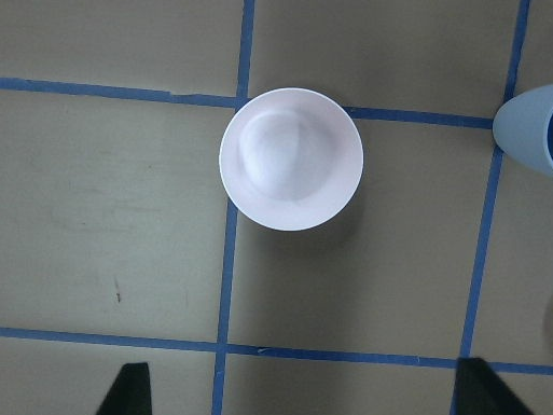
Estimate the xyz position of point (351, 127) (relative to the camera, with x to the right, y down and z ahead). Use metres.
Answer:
(0.061, -0.065, 0.409)

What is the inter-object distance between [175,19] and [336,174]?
0.194m

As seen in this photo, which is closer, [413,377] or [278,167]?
[278,167]

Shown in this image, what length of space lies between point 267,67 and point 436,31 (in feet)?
0.491

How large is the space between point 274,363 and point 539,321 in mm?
262

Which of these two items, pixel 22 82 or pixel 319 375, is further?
pixel 319 375

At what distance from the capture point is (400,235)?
18.80 inches

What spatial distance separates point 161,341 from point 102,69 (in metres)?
0.263

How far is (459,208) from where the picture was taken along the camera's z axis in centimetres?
47.3

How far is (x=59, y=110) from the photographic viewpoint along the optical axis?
444 millimetres

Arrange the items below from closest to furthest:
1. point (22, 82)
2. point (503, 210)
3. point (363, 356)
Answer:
point (22, 82), point (503, 210), point (363, 356)

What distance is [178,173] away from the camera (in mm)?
460

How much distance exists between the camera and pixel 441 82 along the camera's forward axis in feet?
1.465

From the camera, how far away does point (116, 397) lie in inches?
4.65

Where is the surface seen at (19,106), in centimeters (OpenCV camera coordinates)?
(-22.9, -9.1, 44.3)

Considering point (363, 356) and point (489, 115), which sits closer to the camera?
point (489, 115)

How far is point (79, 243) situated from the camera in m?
0.474

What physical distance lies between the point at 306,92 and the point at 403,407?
13.14 inches

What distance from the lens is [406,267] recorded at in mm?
485

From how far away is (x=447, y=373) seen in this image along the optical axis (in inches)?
20.09

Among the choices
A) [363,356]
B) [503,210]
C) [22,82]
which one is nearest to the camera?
[22,82]

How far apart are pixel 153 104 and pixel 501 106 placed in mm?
311

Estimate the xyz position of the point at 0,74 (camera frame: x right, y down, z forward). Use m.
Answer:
(-0.244, -0.117, 0.437)
